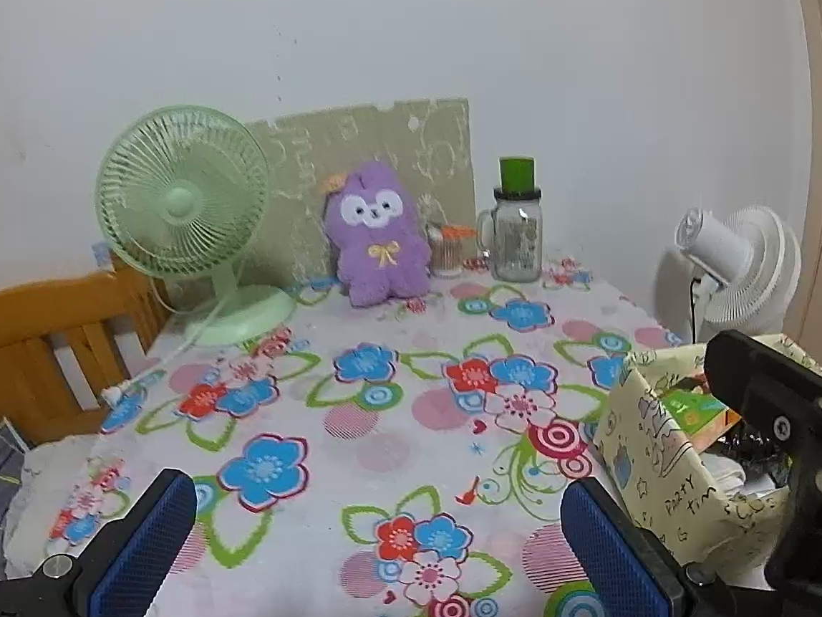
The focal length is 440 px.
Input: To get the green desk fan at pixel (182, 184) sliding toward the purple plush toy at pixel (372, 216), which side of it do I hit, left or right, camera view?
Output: Left.
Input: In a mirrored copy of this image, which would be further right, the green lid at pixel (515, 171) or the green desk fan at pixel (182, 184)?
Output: The green desk fan.
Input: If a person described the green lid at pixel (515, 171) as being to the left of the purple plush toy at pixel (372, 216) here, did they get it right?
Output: No.
